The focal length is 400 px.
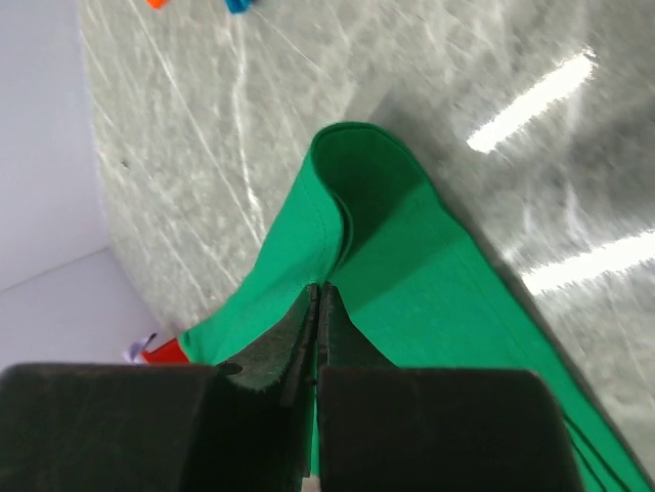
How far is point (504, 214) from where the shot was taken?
0.155m

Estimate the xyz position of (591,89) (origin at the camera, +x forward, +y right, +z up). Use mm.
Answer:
(116, 74, 45)

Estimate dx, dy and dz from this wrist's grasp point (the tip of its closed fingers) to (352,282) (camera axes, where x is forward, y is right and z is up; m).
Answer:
(0.081, 0.015, -0.003)

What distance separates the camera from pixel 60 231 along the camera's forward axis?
74.4 cm

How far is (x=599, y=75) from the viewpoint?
113mm

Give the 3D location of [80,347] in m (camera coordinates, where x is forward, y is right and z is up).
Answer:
(0.877, -0.562, -0.228)

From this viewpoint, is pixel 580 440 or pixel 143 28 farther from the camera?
pixel 143 28

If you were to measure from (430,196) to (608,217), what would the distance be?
0.217ft

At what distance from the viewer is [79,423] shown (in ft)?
0.103

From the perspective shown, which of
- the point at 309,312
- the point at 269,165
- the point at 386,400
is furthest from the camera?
the point at 269,165

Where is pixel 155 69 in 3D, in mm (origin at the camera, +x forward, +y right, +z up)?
(318, -144, 139)

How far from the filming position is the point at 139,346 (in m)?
0.741

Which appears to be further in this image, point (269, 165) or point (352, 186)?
point (269, 165)

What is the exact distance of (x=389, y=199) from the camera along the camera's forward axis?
188 mm

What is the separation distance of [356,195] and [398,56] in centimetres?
6.5

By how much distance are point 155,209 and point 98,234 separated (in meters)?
0.446

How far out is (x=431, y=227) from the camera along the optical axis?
17.9 centimetres

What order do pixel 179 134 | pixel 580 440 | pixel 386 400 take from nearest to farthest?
pixel 386 400, pixel 580 440, pixel 179 134

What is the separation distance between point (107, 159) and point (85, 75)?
0.131 metres

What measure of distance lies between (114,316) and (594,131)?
3.333 feet

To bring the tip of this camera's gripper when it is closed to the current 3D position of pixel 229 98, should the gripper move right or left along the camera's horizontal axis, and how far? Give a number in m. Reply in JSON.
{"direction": "left", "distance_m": 0.063}

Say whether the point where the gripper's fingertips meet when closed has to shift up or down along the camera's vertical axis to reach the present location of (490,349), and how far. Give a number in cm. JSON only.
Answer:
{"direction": "down", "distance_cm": 3.0}

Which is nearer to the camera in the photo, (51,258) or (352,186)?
(352,186)

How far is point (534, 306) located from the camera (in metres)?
0.164

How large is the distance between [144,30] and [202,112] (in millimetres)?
80

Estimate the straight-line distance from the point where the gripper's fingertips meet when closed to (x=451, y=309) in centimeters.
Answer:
7.6

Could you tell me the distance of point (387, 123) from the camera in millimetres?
176
